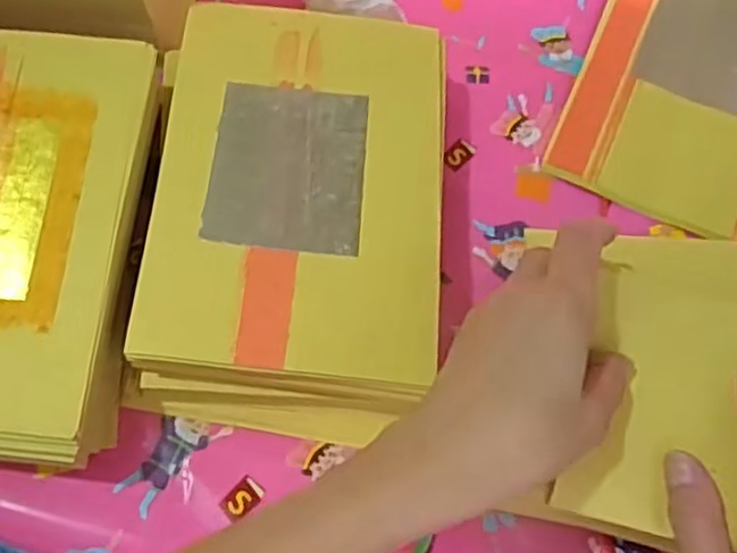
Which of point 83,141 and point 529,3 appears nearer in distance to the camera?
point 83,141

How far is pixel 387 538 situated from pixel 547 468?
68mm

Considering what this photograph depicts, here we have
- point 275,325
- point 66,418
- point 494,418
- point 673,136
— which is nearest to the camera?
point 494,418

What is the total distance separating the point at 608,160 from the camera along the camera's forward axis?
505 millimetres

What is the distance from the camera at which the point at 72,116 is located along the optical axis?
0.408 metres

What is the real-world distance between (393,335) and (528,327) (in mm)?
98

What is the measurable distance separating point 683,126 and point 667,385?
0.211m

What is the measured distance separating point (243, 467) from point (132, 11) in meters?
0.289

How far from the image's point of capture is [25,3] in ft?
1.478

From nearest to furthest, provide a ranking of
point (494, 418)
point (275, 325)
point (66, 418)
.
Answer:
point (494, 418) < point (66, 418) < point (275, 325)

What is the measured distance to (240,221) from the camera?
0.405 m

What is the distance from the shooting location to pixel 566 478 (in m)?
0.354

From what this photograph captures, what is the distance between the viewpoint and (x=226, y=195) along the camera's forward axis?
0.410m

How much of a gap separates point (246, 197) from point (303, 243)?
4.3cm

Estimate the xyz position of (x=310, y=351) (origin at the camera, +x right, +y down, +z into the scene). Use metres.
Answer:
(-0.031, 0.038, 0.384)

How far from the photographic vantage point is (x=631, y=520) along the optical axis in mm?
354

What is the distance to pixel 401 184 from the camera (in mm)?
422

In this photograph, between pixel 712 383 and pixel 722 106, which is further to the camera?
pixel 722 106

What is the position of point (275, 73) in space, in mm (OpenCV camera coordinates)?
(-58, -125, 439)

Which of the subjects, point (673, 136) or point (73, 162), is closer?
point (73, 162)

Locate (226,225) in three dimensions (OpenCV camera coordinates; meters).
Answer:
(-0.080, -0.029, 0.404)

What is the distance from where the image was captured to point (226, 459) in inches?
16.50

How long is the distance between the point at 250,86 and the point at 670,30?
1.049 ft
